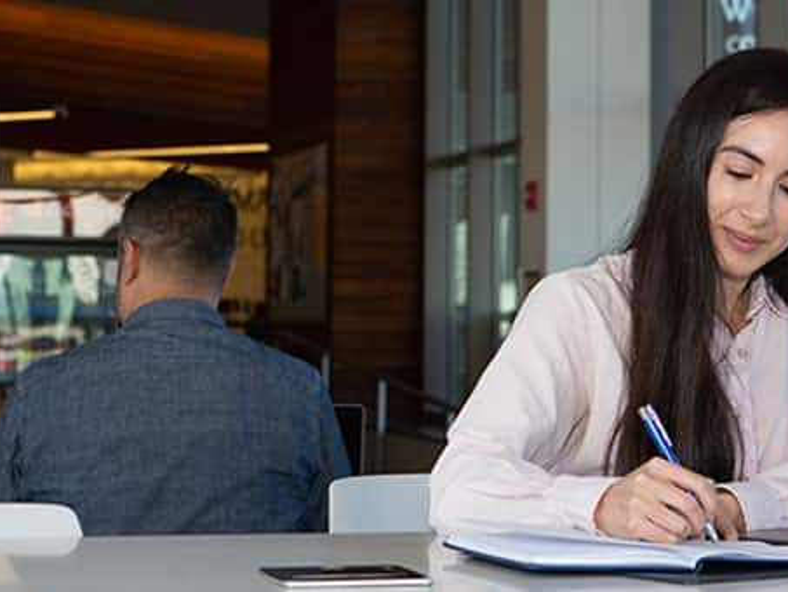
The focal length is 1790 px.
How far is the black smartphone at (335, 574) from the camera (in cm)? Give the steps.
Edge pixels: (263, 576), (428, 576)
Real size across the line of sight ≈ 13.9 cm
Size in the image = 428 - 263 = 165 px
Distance from the camera = focal length * real size / size in the image = 1790 * 13.9 / 165 = 150.8 cm
